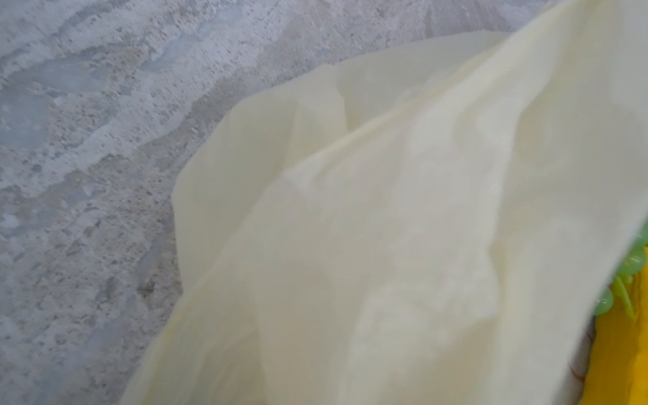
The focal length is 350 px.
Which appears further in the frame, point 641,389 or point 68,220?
point 641,389

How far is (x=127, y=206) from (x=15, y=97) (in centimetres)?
5.1

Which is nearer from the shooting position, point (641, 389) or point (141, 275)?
point (141, 275)

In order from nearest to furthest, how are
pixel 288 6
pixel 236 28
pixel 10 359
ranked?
pixel 10 359 → pixel 236 28 → pixel 288 6

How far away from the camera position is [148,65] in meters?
0.146

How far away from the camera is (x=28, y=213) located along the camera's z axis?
0.355ft

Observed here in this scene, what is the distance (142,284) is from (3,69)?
86mm

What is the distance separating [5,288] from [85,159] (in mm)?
46

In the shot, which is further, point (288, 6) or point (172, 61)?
point (288, 6)

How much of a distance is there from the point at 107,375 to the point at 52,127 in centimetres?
8.2

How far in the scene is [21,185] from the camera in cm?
11.0

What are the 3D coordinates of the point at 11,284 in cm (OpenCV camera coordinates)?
(-9.4, 2.3, 10.0)

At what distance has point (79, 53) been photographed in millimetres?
135

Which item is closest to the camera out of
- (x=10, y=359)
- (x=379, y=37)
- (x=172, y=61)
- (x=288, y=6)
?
(x=10, y=359)

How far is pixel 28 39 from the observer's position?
0.421 ft

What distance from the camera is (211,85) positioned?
156 mm

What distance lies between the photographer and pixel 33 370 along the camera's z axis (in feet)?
0.311

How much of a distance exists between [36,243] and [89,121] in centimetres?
4.5

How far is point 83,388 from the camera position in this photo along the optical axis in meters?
0.098

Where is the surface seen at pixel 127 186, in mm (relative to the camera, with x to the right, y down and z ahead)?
(-71, -5, 125)

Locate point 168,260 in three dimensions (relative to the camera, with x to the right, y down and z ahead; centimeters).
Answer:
(-5.5, 2.0, 12.2)

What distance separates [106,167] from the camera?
0.407 ft

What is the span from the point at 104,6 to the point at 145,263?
104 mm
